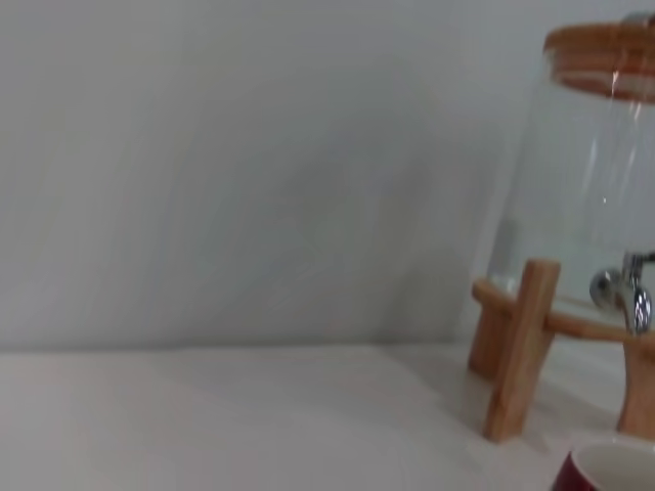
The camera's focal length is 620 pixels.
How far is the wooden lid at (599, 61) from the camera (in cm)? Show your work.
Real span ≈ 5.3 cm
Endpoints: (599, 24), (599, 94)
Apparent span = 94 - 24 = 70 px
Distance = focal length * real span / apparent span = 620 * 5.3 / 70 = 46.9 cm
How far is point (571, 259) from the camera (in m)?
0.470
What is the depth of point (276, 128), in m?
0.514
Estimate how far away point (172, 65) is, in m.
0.458
